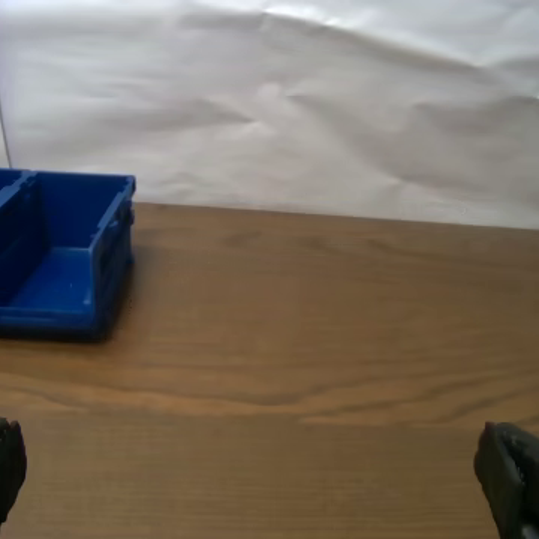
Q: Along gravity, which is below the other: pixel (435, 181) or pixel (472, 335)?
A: pixel (472, 335)
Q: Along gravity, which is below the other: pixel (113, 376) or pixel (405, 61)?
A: pixel (113, 376)
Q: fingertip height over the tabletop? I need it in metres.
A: 0.172 meters
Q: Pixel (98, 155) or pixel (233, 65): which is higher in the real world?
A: pixel (233, 65)
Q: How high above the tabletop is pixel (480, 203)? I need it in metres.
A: 0.030 meters
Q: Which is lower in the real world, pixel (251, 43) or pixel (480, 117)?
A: pixel (480, 117)
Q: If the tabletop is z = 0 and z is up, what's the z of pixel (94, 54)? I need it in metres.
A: 0.171 meters
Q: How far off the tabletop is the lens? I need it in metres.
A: 0.249 meters
